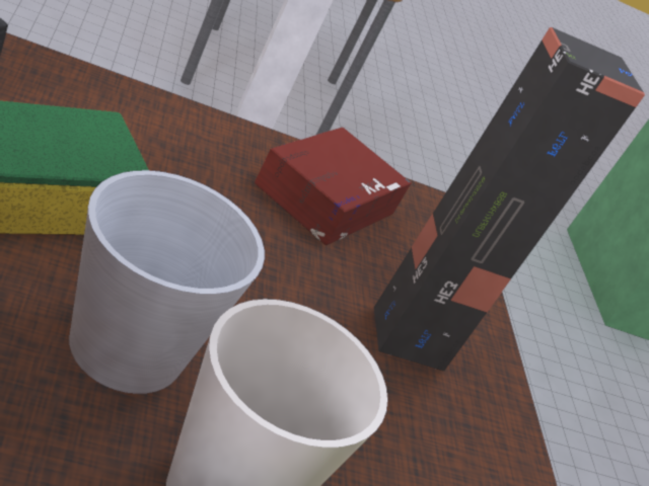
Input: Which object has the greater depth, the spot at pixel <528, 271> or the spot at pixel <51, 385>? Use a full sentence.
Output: Between the spot at pixel <51, 385> and the spot at pixel <528, 271>, the one that lies farther from the camera is the spot at pixel <528, 271>.
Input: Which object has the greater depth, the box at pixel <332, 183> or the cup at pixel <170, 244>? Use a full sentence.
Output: Between the cup at pixel <170, 244> and the box at pixel <332, 183>, the one that lies farther from the camera is the box.
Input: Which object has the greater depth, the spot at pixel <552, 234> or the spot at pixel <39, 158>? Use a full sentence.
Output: Between the spot at pixel <39, 158> and the spot at pixel <552, 234>, the one that lies farther from the camera is the spot at pixel <552, 234>.
